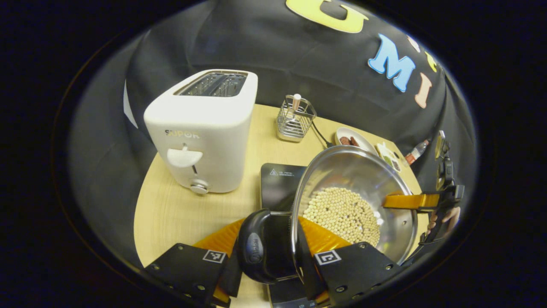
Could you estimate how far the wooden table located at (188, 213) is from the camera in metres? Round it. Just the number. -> 0.18
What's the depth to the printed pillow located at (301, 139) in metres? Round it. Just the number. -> not found
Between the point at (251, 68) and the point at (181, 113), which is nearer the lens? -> point at (181, 113)
